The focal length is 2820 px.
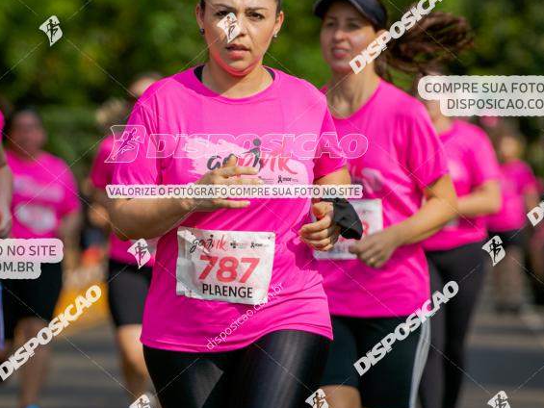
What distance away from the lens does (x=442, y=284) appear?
44.4 feet

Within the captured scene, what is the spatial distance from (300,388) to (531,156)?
207ft

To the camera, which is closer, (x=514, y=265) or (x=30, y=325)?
(x=30, y=325)

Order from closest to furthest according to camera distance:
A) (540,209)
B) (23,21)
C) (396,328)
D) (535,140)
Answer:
(396,328) → (540,209) → (23,21) → (535,140)

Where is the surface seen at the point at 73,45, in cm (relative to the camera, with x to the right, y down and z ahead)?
(-239, -191, 3402)

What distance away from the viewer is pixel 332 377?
10415 millimetres

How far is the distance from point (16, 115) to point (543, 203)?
389 cm

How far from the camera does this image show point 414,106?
34.9 ft

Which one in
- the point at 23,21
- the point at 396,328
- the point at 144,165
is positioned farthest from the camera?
the point at 23,21

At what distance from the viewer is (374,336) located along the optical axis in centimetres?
1055

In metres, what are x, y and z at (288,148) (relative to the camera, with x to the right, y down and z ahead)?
(0.05, -0.17, 8.45)

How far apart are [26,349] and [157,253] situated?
6.71 m

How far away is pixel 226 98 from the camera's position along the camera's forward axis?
27.7 ft

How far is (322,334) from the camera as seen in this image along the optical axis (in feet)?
27.9

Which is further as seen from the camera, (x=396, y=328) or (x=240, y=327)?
(x=396, y=328)

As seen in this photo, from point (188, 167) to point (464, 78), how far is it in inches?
164

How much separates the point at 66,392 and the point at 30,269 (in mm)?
8922

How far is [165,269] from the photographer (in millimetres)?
8500

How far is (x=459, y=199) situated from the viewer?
13.8m

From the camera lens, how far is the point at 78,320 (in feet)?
118

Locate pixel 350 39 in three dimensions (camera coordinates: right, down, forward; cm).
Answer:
(30, -63, 1085)

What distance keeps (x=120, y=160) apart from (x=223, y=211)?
34 centimetres

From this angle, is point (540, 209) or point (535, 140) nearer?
point (540, 209)
